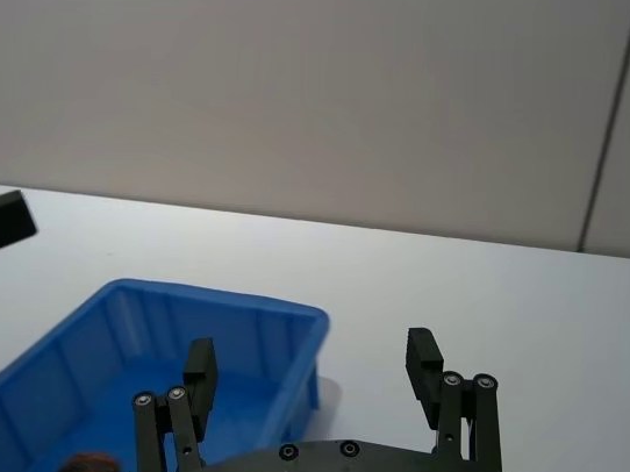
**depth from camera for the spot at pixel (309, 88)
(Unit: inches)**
That's 19.2 in.

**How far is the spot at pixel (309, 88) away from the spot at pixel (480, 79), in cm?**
It's about 17.1 cm.

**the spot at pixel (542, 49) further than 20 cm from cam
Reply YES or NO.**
YES

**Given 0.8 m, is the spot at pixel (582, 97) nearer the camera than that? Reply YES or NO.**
YES

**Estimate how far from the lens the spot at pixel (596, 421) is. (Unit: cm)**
I'd estimate 30.7 cm.

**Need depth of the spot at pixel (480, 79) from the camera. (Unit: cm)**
Roughly 43.2 cm.

